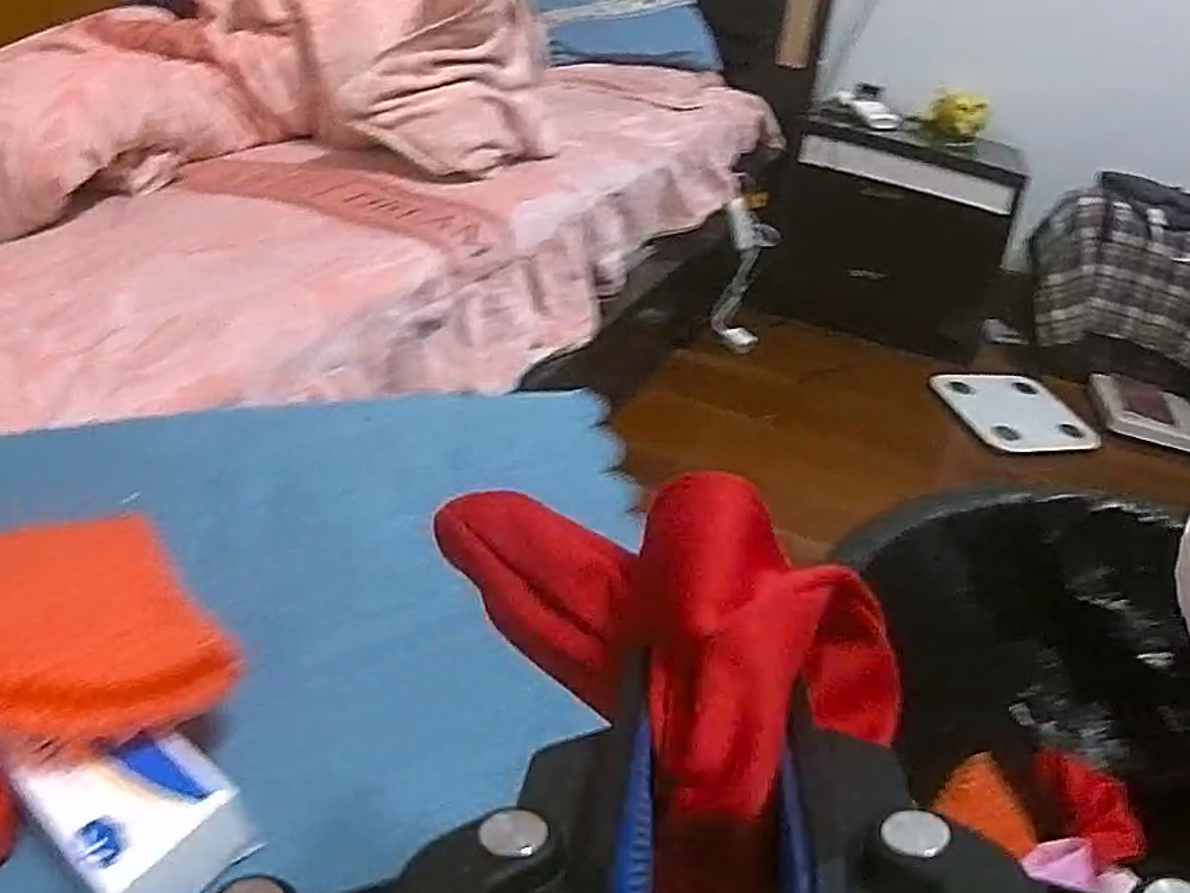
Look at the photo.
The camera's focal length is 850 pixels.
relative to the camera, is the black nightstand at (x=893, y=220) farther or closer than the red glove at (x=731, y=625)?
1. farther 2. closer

1

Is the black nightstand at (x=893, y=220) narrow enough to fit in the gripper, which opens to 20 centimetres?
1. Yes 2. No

2

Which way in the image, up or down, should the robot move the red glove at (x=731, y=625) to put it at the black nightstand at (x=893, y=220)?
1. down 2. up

2

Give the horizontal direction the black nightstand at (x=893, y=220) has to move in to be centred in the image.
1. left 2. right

1

